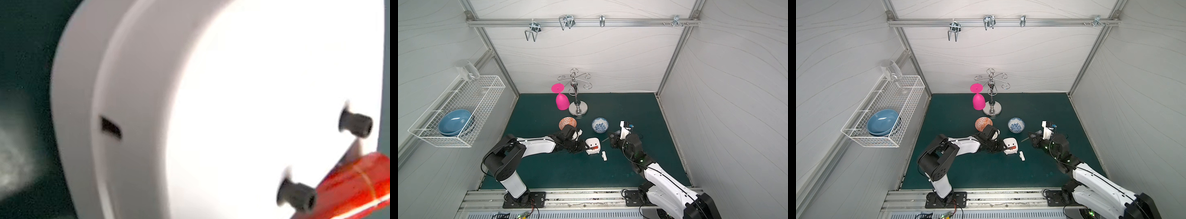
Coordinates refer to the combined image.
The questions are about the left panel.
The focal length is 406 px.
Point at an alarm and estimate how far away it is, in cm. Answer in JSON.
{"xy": [220, 109], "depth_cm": 7.5}
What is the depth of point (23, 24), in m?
0.084
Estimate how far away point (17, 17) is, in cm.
8.3
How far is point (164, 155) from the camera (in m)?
0.069
